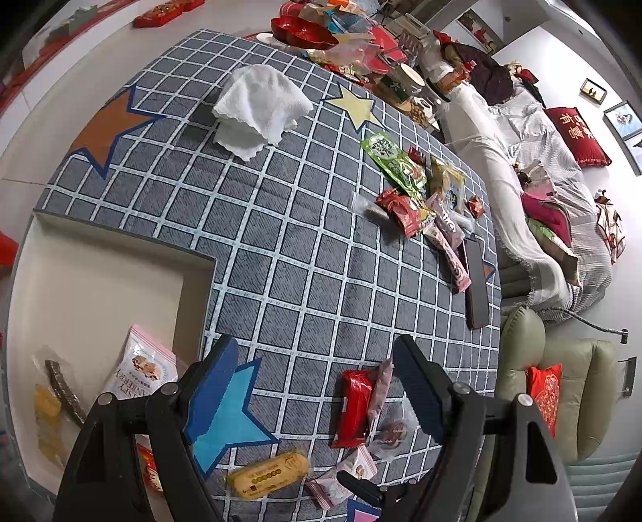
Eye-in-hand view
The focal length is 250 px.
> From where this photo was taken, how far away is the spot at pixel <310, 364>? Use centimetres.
22.6
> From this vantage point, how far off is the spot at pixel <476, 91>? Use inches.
48.6
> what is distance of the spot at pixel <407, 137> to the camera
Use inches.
15.3
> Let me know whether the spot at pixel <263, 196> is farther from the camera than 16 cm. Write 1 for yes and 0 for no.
1
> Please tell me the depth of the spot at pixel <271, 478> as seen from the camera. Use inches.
6.7
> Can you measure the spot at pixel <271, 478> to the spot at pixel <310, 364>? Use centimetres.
12.4
